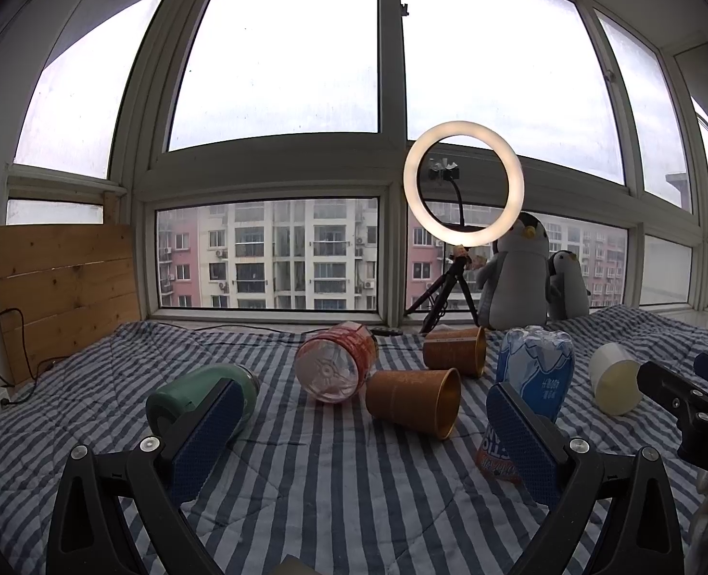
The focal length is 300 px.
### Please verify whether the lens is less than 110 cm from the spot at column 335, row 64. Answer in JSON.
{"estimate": true}

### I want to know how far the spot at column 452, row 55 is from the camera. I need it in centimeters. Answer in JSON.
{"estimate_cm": 62.1}

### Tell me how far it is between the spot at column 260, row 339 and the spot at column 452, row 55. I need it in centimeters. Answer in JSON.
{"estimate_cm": 89.5}

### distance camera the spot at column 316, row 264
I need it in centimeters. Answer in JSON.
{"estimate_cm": 71.8}

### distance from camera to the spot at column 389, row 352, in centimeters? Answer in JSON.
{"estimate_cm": 48.9}

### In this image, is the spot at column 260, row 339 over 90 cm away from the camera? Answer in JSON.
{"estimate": false}

